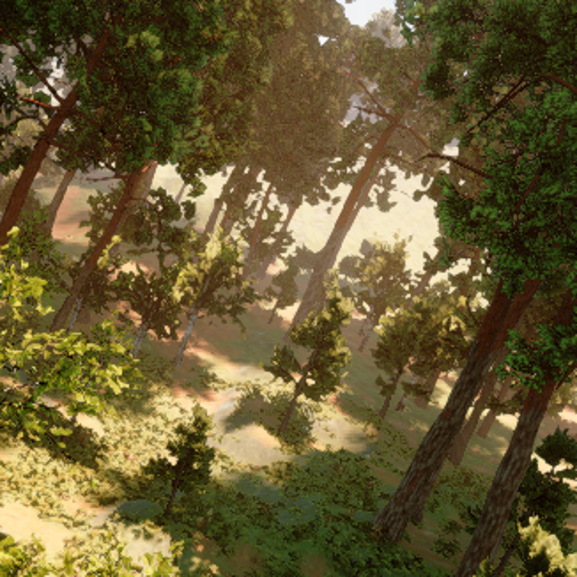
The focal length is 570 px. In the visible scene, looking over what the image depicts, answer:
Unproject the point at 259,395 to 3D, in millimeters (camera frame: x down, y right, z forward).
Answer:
(6781, -1965, 36428)

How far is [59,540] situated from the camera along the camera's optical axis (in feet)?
51.5

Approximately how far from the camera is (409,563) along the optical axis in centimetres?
1969

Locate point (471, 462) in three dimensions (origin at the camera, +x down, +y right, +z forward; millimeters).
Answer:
(11645, 12197, 39185)

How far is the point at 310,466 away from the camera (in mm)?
27583

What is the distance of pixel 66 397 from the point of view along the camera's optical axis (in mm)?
28940

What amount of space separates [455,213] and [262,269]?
50.9 m

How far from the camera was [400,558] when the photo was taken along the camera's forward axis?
19881 millimetres

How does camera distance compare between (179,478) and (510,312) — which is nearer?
(179,478)

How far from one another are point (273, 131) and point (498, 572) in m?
40.7

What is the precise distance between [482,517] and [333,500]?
8.27 metres

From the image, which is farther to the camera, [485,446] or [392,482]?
[485,446]

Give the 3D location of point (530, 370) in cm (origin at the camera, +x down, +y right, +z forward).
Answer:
(188, 557, 1350)

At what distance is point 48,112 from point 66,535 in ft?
48.6

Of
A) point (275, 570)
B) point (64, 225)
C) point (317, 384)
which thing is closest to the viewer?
point (275, 570)

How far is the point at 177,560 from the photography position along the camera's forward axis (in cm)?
1664

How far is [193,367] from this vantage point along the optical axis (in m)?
39.3

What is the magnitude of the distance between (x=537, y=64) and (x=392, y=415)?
28121mm

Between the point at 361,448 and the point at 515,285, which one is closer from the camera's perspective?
the point at 515,285

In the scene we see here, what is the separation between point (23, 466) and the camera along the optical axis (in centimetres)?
1912

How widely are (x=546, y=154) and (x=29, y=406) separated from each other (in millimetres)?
15230

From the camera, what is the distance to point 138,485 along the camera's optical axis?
2175 centimetres

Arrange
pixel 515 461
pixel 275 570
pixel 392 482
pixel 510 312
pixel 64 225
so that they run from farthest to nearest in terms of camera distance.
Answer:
pixel 64 225
pixel 392 482
pixel 510 312
pixel 275 570
pixel 515 461
